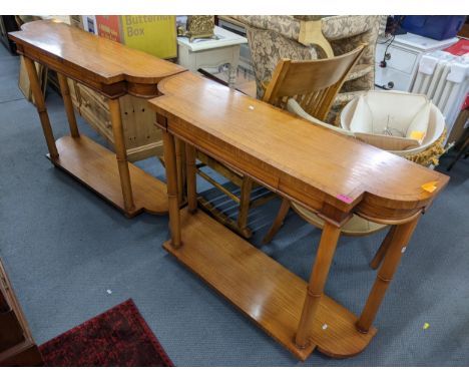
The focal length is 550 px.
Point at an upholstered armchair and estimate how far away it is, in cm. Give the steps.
Pixel: (314, 45)
Endpoints: (250, 41), (374, 51)
Span in pixels = sqrt((374 - 250)^2 + (51 - 41)^2) = 124 px
True span: about 67.4 cm
Distance from the camera = focal length * true span / span in pixels = 550 * 67.4 / 124 = 299.0 cm
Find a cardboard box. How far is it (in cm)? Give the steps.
Pixel: (141, 32)
Endpoints: (87, 16), (176, 40)
Span in pixels = sqrt((176 - 87)^2 + (40 - 16)^2) = 92 px
True span: about 51.8 cm
Distance from the camera = focal length * true span / span in pixels = 550 * 51.8 / 92 = 309.7 cm
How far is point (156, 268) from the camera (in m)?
2.837
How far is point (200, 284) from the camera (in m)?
2.762
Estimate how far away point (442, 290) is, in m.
2.797
